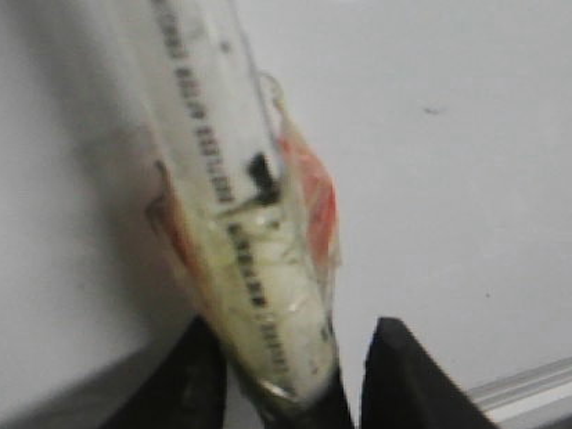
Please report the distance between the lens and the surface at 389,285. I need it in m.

0.153 meters

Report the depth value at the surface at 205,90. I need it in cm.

7.9 centimeters

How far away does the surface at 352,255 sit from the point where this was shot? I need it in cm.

14.4 centimeters

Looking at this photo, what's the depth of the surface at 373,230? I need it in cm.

14.5 centimeters

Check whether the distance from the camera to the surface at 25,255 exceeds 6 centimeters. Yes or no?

yes

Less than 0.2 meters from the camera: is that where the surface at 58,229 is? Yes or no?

yes

